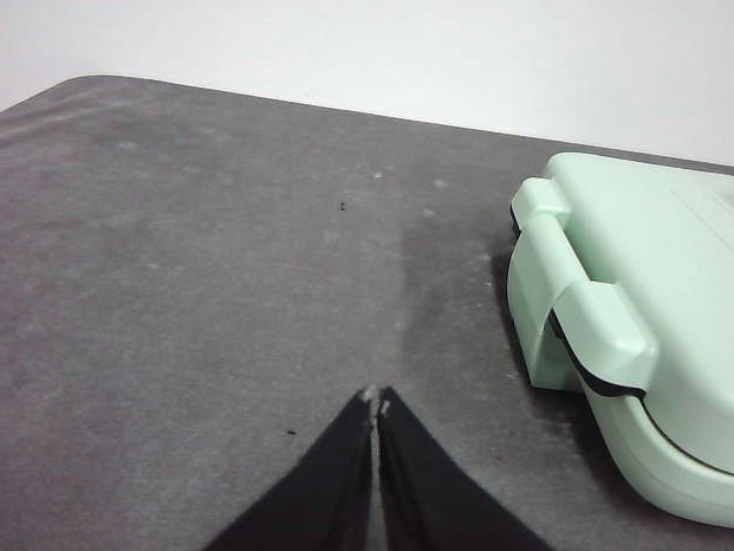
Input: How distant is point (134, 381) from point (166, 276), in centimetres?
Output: About 9.3 centimetres.
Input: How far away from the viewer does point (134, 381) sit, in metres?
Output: Estimated at 0.271 metres.
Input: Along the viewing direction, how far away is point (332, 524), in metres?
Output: Approximately 0.074 metres.
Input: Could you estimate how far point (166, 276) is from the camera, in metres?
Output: Its depth is about 0.347 metres.
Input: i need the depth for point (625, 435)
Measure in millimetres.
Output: It's 224 millimetres away.
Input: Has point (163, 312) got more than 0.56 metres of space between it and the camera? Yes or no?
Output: No
